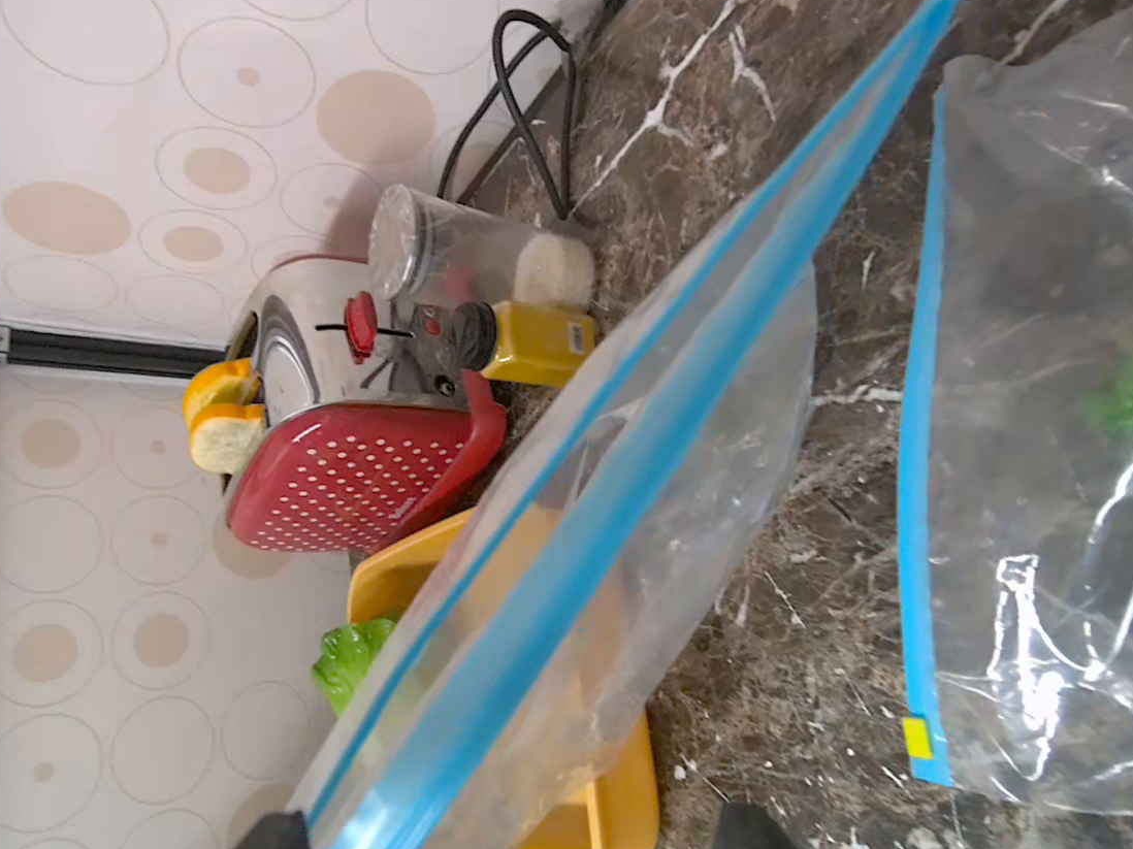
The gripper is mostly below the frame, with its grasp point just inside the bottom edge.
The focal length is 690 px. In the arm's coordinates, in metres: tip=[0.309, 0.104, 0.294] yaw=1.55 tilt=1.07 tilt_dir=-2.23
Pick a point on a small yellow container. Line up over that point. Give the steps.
Small yellow container: pixel (533, 339)
Where the gripper would land: (1100, 662)
Error right in the picture ≈ -0.294 m
Error up in the picture ≈ 0.154 m
Picture right, in the arm's axes = (cos(yaw), sin(yaw)) = (cos(1.55), sin(1.55)) = (0.021, 1.000)
Picture up, in the arm's axes = (-sin(yaw), cos(yaw)) = (-1.000, 0.021)
Move = error right × picture right + error up × picture up = -0.294 × (0.021, 1.000) + 0.154 × (-1.000, 0.021) = (-0.160, -0.291) m
New position = tip + move = (0.309, 0.104) + (-0.160, -0.291) = (0.149, -0.187) m
Length of the move = √((-0.160)² + (-0.291)²) = 0.332 m
Lined up already (within 0.02 m)? 0.332 ≥ 0.02, so no
